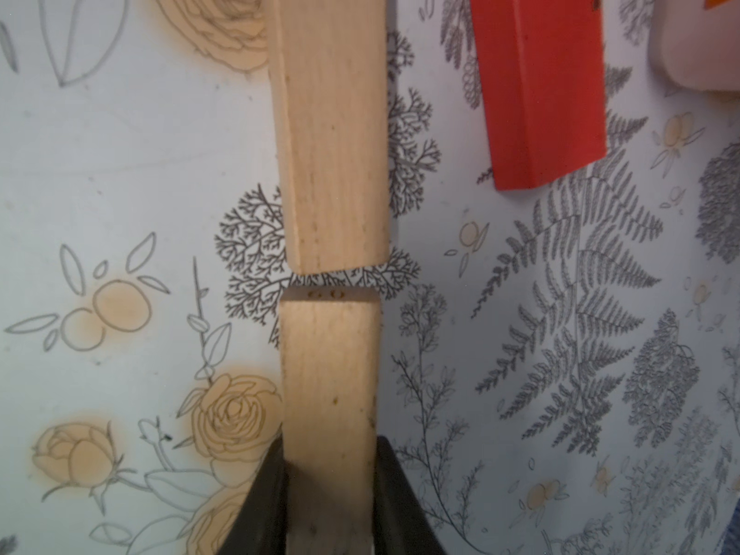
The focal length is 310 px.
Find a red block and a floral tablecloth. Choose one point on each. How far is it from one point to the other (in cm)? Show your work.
Red block: pixel (539, 91), depth ≈ 8.8 cm
Floral tablecloth: pixel (68, 191), depth ≈ 7.2 cm
Gap in the image plane ≈ 12.4 cm
Depth gap = 8.8 − 7.2 = 1.6 cm
Total distance = √(gap in the image plane² + depth gap²) = √(12.4² + 1.6²) = 12.5 cm
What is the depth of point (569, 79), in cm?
9.0
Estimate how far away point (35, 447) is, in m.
0.080
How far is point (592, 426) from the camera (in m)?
0.151
